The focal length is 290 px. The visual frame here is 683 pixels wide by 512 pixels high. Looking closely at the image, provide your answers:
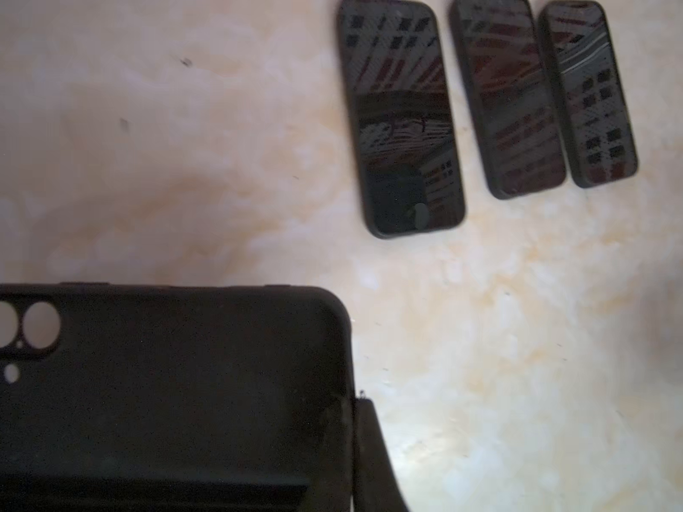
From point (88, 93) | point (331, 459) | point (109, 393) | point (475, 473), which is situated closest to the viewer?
point (331, 459)

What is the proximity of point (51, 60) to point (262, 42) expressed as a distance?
4.17 inches

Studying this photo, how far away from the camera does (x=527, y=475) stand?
0.204 metres

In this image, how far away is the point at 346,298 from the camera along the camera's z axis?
0.179 metres

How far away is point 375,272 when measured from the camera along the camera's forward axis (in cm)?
18.5

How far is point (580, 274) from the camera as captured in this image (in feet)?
0.759

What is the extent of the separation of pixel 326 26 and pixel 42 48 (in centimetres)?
15.1

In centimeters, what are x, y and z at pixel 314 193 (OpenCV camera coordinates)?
(-1.6, -3.6, 17.9)

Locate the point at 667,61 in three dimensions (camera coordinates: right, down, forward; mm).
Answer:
(344, -192, 286)

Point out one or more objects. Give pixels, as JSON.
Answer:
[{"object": "empty phone case", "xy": [136, 399]}]

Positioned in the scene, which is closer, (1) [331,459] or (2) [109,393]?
(1) [331,459]

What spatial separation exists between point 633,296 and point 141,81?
0.397 metres

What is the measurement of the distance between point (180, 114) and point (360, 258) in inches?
5.03

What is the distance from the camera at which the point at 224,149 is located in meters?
0.167

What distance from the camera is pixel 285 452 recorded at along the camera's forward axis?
0.098m

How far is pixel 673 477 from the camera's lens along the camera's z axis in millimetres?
243

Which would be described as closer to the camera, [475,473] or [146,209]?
[146,209]

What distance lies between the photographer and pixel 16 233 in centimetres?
14.1
